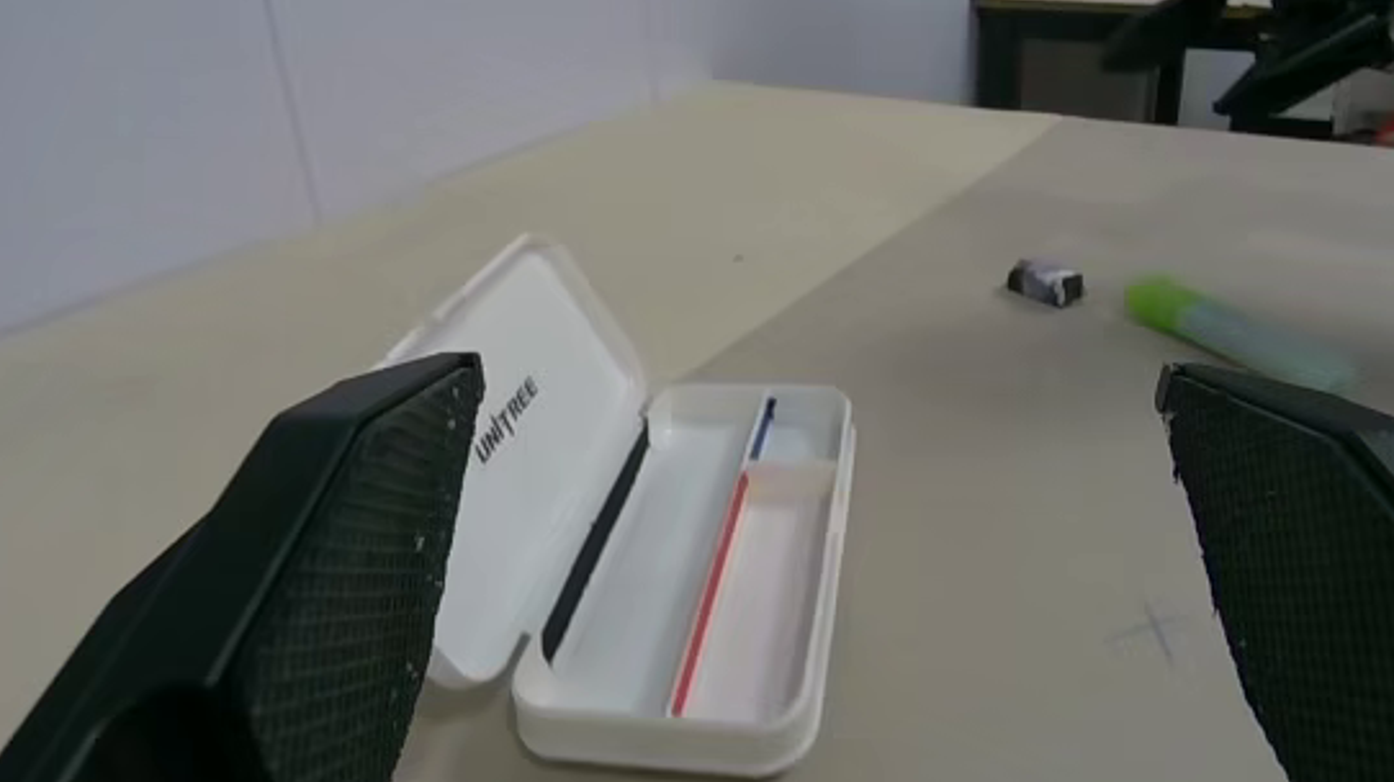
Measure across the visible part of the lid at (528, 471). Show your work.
Actual span ~ 11.9 cm
Edges: (497, 259), (549, 608)
Span in the image = sqrt((549 - 497)**2 + (608 - 259)**2) = 353 px
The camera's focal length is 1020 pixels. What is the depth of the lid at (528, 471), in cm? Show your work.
Depth = focal length * actual span / span in the image = 1020 * 11.9 / 353 = 34.4 cm
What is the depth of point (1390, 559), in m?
0.068
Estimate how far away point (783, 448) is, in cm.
40.6
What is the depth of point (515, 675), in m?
0.284
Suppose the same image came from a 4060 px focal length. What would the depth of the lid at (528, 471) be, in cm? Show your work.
Depth = focal length * actual span / span in the image = 4060 * 11.9 / 353 = 136.9 cm
